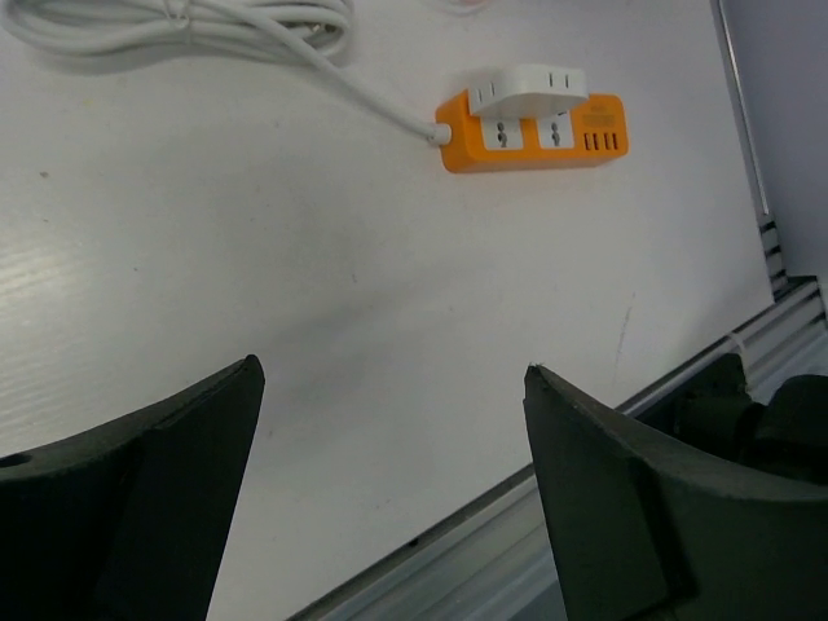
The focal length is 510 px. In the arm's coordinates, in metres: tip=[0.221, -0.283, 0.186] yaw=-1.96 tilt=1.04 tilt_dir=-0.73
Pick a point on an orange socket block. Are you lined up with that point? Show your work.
Orange socket block: pixel (585, 136)
Where the gripper would land if lowered straight down: (262, 360)
Error right in the picture ≈ 0.226 m
Error up in the picture ≈ 0.169 m
Picture right, in the arm's axes = (cos(yaw), sin(yaw)) = (cos(-1.96), sin(-1.96)) = (-0.379, -0.925)
Picture up, in the arm's axes = (-sin(yaw), cos(yaw)) = (0.925, -0.379)
Move = error right × picture right + error up × picture up = 0.226 × (-0.379, -0.925) + 0.169 × (0.925, -0.379) = (0.071, -0.273) m
Goal = tip + move = (0.221, -0.283) + (0.071, -0.273) = (0.292, -0.556) m
Distance to move = √(0.071² + (-0.273)²) = 0.282 m
Lined up (within 0.02 m)? 0.282 ≥ 0.02, so no
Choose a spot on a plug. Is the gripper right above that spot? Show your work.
Plug: pixel (522, 91)
Where the gripper would land if lowered straight down: (262, 360)
Error right in the picture ≈ 0.120 m
Error up in the picture ≈ 0.154 m
Picture right, in the arm's axes = (cos(yaw), sin(yaw)) = (cos(-1.96), sin(-1.96)) = (-0.379, -0.925)
Picture up, in the arm's axes = (-sin(yaw), cos(yaw)) = (0.925, -0.379)
Move = error right × picture right + error up × picture up = 0.120 × (-0.379, -0.925) + 0.154 × (0.925, -0.379) = (0.097, -0.169) m
Goal = tip + move = (0.221, -0.283) + (0.097, -0.169) = (0.318, -0.452) m
Distance to move = √(0.097² + (-0.169)²) = 0.195 m
Lined up (within 0.02 m)? 0.195 ≥ 0.02, so no
